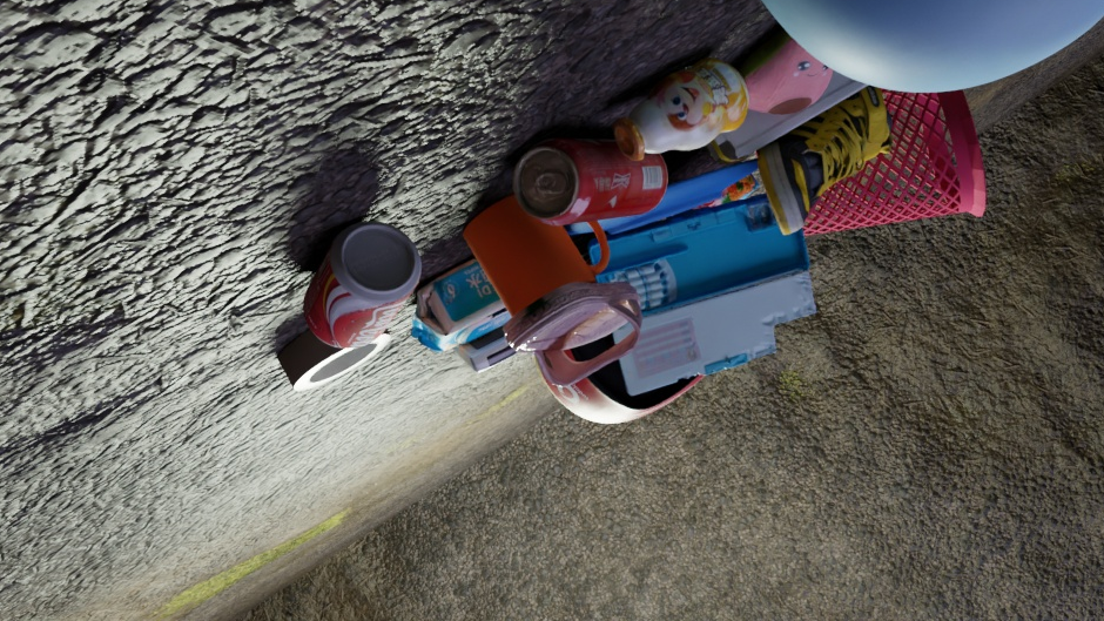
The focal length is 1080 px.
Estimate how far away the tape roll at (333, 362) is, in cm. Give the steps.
Edges: (292, 384), (390, 335)
Real size: about 9.7 cm
Apparent size = sqrt((390 - 292)^2 + (384 - 335)^2) = 110 px
Distance from the camera = focal length * real size / apparent size = 1080 * 9.7 / 110 = 95.2 cm
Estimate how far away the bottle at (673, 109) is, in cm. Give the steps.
Edges: (616, 143), (744, 79)
Real size: about 11.3 cm
Apparent size = sqrt((744 - 616)^2 + (143 - 79)^2) = 143 px
Distance from the camera = focal length * real size / apparent size = 1080 * 11.3 / 143 = 85.3 cm
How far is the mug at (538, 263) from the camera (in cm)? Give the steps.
Edges: (497, 201), (552, 290)
Real size: about 9.0 cm
Apparent size = sqrt((552 - 497)^2 + (290 - 201)^2) = 105 px
Distance from the camera = focal length * real size / apparent size = 1080 * 9.0 / 105 = 92.6 cm
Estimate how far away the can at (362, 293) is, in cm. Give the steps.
Edges: (393, 226), (327, 345)
Real size: about 9.8 cm
Apparent size = sqrt((393 - 327)^2 + (345 - 226)^2) = 136 px
Distance from the camera = focal length * real size / apparent size = 1080 * 9.8 / 136 = 77.8 cm
